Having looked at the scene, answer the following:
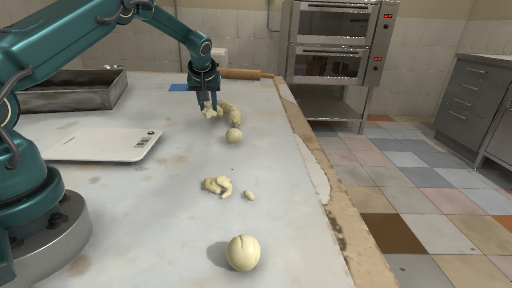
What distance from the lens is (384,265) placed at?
34.9cm

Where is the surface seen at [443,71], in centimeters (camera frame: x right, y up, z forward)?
(240.8, 93.1, 322.6)

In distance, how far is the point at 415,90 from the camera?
3.329 meters

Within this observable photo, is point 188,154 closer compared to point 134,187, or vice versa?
point 134,187

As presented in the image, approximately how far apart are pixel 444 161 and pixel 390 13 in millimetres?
1430

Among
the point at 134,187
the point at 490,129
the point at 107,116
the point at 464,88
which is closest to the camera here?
the point at 134,187

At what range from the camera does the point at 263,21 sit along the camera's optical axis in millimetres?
2932

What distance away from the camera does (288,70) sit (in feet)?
7.926

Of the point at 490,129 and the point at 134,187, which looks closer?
the point at 134,187

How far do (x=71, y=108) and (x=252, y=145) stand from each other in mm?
636

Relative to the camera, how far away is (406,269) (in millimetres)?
1269

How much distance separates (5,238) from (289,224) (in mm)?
351

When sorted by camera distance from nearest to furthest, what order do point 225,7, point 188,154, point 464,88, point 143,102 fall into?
1. point 188,154
2. point 143,102
3. point 464,88
4. point 225,7

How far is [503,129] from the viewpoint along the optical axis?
194.2 centimetres

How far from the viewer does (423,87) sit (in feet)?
10.870

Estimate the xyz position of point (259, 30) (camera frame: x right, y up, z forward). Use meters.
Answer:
(0.041, 1.344, 2.974)

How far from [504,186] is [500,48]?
5.002 ft

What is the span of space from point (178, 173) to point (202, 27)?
9.337 ft

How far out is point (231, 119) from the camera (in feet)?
2.548

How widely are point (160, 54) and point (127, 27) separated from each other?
1.470 feet

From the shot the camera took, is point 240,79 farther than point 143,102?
Yes

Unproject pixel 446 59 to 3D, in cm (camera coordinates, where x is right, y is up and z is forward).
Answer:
(239.7, 106.3, 316.1)

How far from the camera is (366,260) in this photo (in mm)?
355
